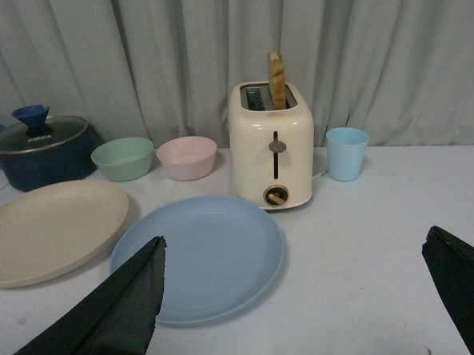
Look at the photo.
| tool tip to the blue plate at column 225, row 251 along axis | 25.1 centimeters |
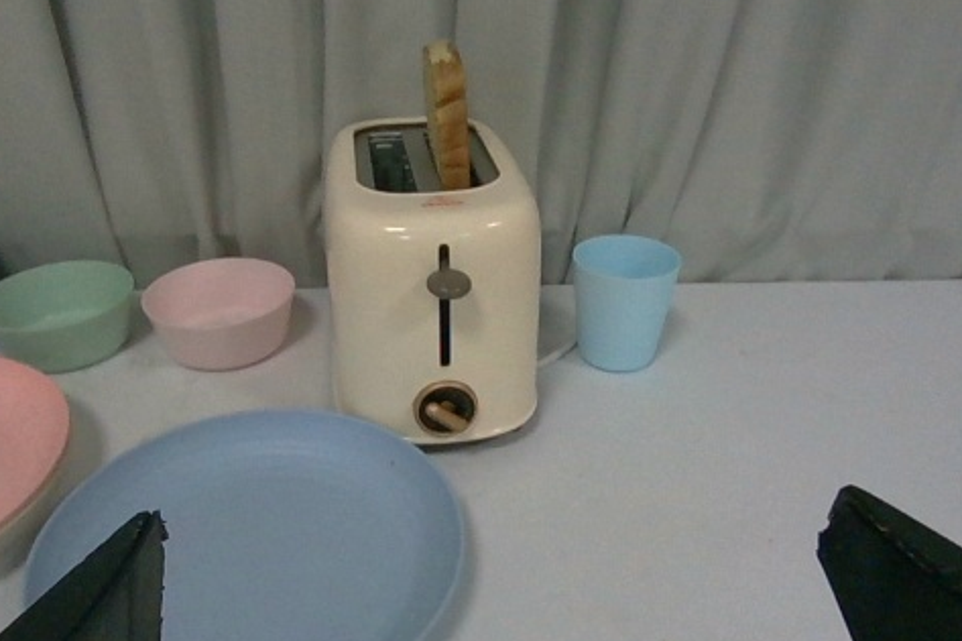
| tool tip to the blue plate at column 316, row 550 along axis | 25.2 centimeters |
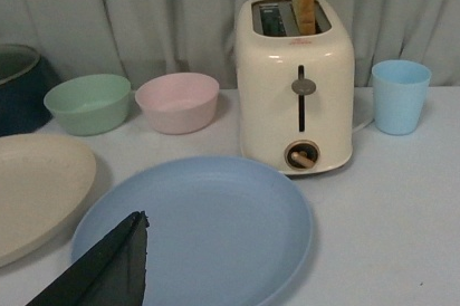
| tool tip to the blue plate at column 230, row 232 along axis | 25.2 centimeters |
